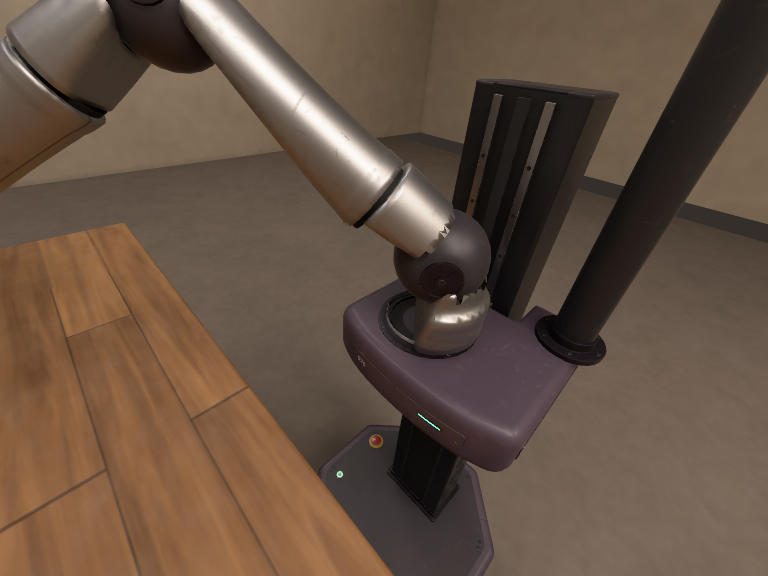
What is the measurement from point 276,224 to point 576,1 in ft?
16.309

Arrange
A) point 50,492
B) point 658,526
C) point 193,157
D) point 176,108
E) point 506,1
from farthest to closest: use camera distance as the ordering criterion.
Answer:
point 506,1 > point 193,157 > point 176,108 > point 658,526 > point 50,492

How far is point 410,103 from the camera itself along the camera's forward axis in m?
6.176

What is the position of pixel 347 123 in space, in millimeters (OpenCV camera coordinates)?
(-34, -155, 304)

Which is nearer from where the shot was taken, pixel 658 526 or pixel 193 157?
pixel 658 526

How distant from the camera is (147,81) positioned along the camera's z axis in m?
3.409

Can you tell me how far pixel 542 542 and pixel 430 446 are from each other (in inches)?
28.79

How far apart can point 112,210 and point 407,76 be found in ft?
16.935

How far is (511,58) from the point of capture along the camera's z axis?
5050mm

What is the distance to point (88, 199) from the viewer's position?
9.836 ft

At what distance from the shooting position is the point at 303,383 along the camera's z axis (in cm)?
155.2

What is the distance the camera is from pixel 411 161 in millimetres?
4870

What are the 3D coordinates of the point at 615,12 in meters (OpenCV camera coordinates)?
(2.912, -3.465, 4.054)

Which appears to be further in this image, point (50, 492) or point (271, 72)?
point (50, 492)

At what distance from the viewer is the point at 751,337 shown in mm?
2087

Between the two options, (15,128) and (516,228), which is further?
(516,228)

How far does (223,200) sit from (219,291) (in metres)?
1.549

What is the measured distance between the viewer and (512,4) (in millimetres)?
4778

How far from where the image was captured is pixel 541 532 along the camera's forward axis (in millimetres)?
1130

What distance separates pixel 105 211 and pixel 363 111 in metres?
4.127

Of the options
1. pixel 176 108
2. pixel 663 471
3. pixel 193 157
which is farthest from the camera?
pixel 193 157

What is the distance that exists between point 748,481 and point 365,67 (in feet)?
19.800

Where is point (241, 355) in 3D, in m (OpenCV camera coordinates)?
(-0.734, 0.348, 1.661)
